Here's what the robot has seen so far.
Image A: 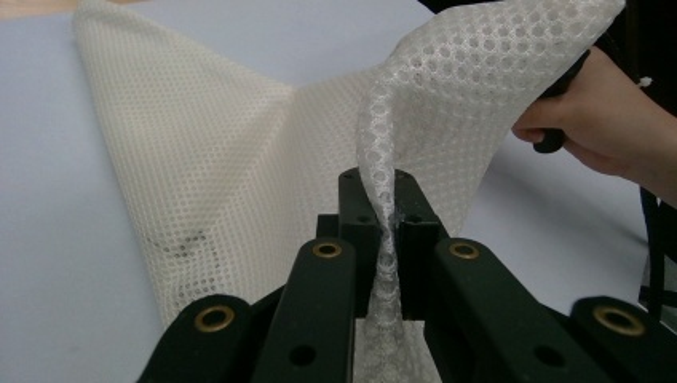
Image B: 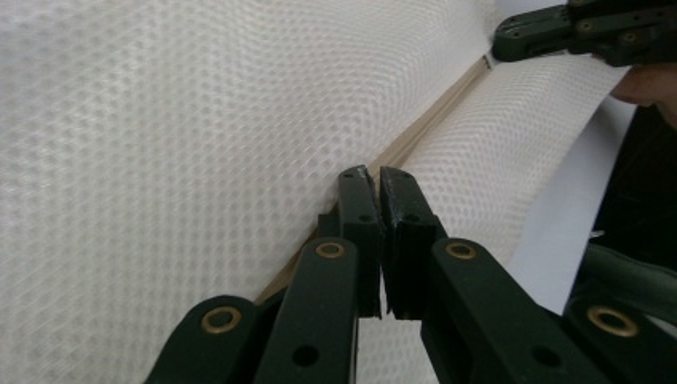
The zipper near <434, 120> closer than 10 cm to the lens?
No
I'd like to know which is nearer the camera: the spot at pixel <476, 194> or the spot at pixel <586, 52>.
The spot at pixel <476, 194>
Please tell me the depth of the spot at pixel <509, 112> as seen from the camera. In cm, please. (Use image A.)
13.2 cm
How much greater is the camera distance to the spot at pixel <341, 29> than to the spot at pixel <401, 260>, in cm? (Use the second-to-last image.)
33.3 cm
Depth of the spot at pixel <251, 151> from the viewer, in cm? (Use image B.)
13.1 cm
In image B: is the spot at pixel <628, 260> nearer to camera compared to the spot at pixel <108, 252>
No
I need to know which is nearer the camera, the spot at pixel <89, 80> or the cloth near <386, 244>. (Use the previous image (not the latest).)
The cloth near <386, 244>
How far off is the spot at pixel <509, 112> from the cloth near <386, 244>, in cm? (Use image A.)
8.3 cm
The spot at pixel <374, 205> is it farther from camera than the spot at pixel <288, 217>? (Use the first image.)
No
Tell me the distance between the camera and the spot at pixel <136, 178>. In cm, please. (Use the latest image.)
11.2 cm
